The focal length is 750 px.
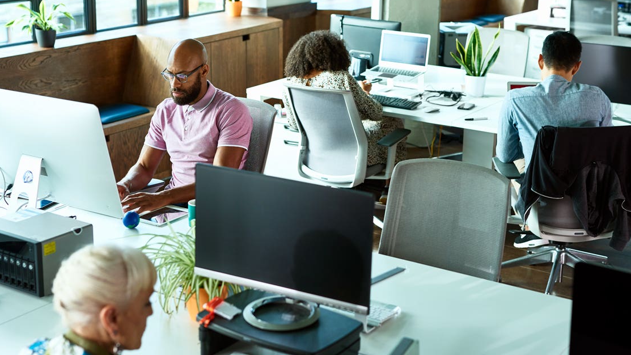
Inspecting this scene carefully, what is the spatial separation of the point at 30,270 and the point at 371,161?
8.05ft

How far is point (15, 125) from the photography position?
8.39 feet

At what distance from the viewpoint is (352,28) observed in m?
5.39

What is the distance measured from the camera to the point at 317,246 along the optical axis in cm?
183

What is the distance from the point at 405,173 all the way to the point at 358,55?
2833 millimetres

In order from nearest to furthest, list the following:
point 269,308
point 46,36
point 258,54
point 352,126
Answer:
point 269,308 → point 352,126 → point 46,36 → point 258,54

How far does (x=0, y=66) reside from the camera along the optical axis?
4.80 m

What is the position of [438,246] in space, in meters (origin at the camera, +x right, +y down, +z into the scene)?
(0.43, 0.24, 2.66)

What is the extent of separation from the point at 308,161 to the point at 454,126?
2.76 feet

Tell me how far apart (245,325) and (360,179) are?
2.36m

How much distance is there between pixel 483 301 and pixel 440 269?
241 millimetres

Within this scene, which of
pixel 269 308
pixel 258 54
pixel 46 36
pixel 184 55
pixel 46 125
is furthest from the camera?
pixel 258 54

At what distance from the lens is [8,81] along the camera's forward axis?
487 cm

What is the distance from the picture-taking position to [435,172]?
267 cm

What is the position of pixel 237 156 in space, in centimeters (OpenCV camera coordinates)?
(-32, -9, 307)

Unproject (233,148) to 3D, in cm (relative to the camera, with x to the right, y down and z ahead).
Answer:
(-34, -12, 306)

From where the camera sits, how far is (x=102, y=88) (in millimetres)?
5579

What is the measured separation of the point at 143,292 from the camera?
1.53m

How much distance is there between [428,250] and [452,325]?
0.62m

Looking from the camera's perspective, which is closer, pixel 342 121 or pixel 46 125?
pixel 46 125

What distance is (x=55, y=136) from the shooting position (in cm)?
250

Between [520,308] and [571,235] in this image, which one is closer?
[520,308]

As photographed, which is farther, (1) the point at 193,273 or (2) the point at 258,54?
(2) the point at 258,54
